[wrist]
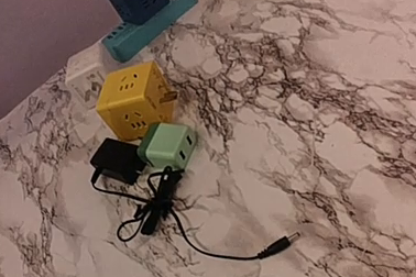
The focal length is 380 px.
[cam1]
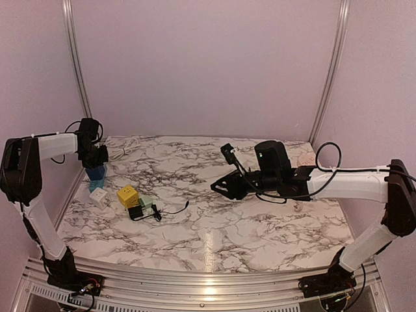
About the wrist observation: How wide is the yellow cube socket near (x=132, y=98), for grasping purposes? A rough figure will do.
around 8 centimeters

